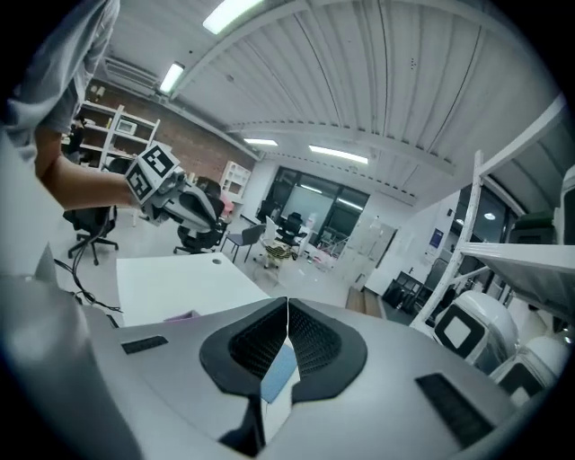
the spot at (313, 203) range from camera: 424.8 centimeters
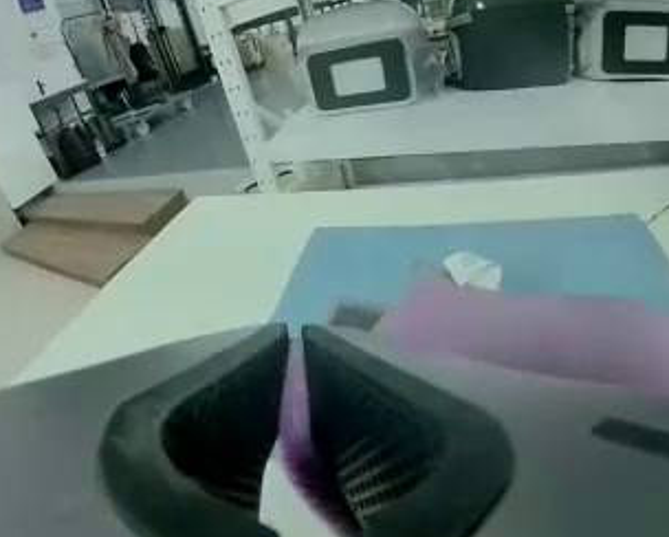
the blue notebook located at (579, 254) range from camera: 16.8 centimeters
